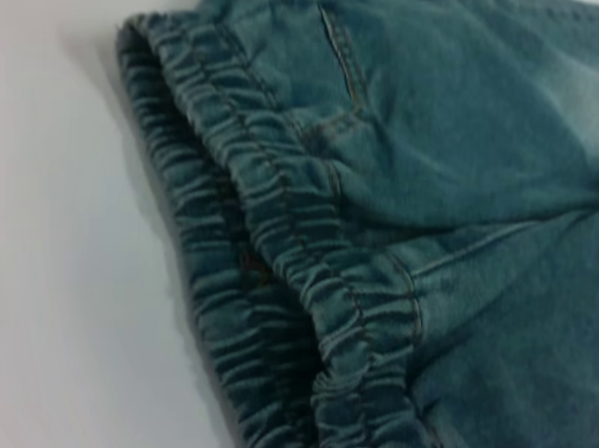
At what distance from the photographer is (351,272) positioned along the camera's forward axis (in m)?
0.264

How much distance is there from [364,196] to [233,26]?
9.8 cm

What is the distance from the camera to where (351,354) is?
0.245 meters

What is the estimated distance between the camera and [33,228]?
24.4 cm

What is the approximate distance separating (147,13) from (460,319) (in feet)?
0.575

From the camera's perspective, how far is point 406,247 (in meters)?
0.289

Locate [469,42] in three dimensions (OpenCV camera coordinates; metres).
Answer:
(0.097, -0.104, 0.421)

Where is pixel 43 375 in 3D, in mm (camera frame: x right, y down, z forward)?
(-79, 47, 222)

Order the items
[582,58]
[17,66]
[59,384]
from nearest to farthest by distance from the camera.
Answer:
[59,384] → [17,66] → [582,58]

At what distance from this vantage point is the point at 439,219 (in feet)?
1.010

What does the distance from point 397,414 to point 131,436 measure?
0.089m

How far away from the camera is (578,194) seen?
381 mm

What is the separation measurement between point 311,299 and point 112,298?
0.069 m

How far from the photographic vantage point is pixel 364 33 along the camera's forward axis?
372mm

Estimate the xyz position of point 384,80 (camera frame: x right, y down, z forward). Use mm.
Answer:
(42, -71, 358)

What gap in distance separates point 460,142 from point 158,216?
16.4 centimetres

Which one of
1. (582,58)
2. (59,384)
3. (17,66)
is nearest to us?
(59,384)

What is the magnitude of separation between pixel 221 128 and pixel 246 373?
0.315 ft

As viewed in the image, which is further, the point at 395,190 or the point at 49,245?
the point at 395,190

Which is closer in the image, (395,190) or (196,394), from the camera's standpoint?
(196,394)

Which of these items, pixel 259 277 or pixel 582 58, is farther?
pixel 582 58

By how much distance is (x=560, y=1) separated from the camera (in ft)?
1.712

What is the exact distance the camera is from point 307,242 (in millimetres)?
269
